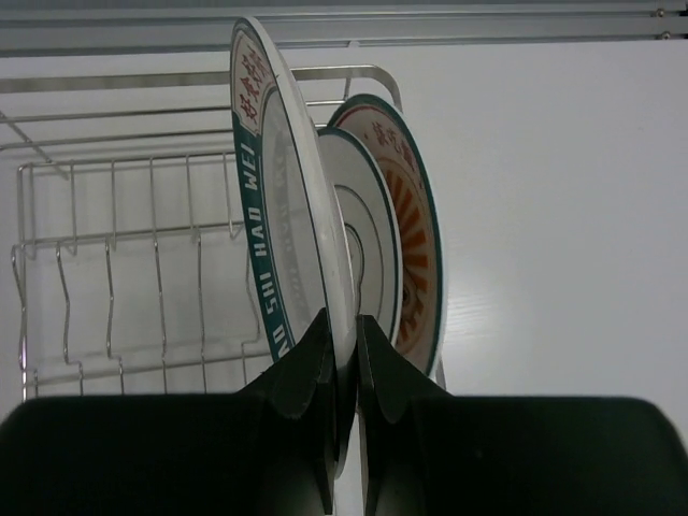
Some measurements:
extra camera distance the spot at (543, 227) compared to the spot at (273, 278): 19.7 centimeters
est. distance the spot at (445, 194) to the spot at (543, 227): 10.3 centimeters
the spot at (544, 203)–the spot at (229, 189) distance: 30.4 centimeters
